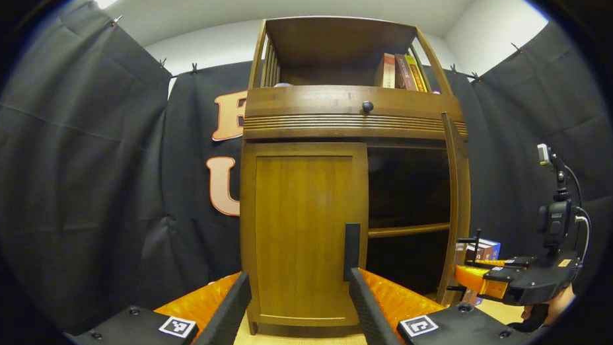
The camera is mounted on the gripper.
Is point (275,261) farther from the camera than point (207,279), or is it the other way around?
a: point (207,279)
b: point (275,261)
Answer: a
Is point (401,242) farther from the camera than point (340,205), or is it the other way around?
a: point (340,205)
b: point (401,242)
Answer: b
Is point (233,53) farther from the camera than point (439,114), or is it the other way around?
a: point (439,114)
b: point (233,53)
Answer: b
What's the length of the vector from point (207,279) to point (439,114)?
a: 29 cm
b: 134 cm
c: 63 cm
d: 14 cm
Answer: b
